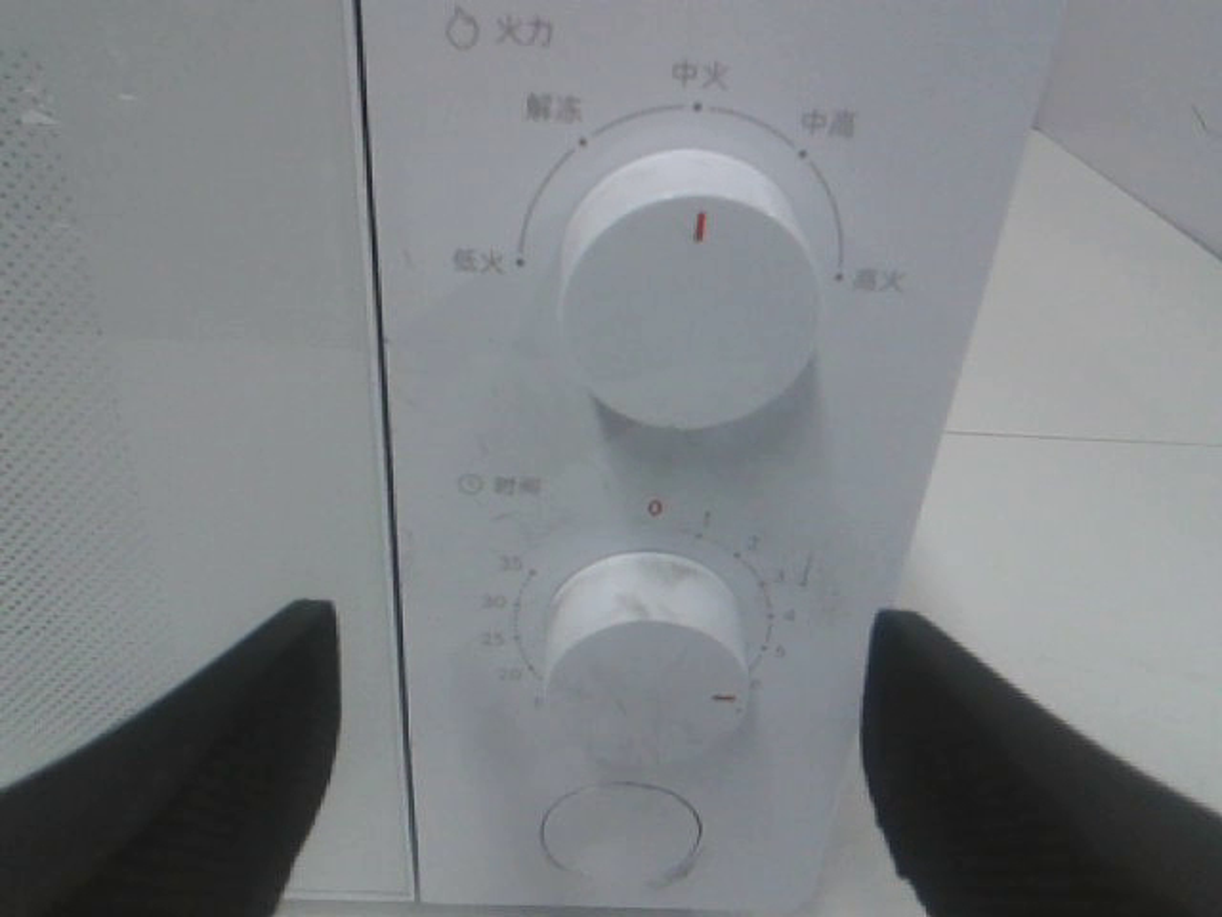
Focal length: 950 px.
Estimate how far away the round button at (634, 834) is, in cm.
21.0
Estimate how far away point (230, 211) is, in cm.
14.2
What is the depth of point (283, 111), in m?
0.14
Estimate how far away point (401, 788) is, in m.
0.20
